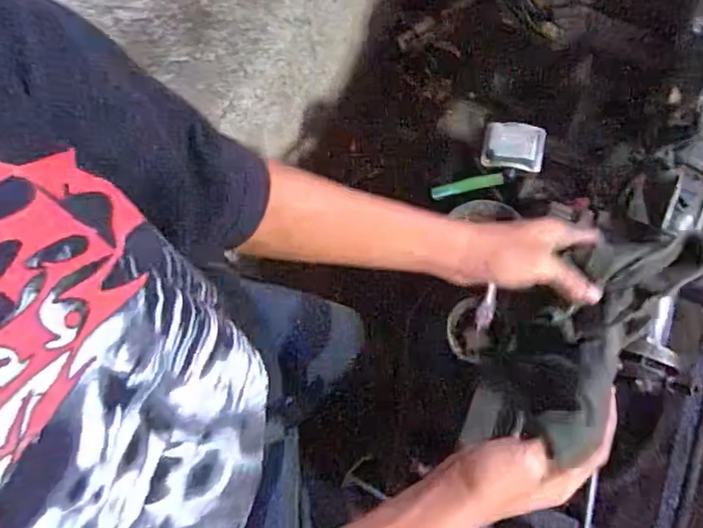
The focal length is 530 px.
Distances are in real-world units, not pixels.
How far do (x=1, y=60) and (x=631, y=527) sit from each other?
2.472ft

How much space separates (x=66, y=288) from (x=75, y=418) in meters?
0.063

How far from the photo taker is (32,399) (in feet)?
0.842

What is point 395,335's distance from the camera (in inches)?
28.68

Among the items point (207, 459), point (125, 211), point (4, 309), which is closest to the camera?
point (4, 309)

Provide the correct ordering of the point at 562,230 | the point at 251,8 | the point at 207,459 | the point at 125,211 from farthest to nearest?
the point at 251,8, the point at 562,230, the point at 207,459, the point at 125,211

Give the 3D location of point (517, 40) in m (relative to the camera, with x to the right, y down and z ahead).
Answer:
(0.470, -0.628, 1.376)

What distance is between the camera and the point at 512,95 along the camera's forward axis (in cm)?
133.1

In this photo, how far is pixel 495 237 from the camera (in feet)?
1.350

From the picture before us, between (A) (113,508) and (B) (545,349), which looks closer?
(A) (113,508)

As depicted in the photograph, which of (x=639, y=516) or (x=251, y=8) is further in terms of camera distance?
(x=251, y=8)

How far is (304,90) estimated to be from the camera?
125.6 centimetres

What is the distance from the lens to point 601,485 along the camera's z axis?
2.233 ft

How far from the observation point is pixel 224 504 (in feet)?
1.288

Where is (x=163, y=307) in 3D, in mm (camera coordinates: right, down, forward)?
(-97, 21, 311)

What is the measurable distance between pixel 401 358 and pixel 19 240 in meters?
0.537

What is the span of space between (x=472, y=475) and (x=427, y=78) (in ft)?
4.233

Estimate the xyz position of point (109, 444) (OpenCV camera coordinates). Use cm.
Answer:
(-11.8, 8.9, 30.4)

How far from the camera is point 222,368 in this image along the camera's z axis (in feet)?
1.195

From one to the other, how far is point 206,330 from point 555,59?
1.320 meters

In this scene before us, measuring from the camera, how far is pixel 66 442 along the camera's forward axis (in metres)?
0.280

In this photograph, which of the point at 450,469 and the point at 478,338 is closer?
the point at 450,469
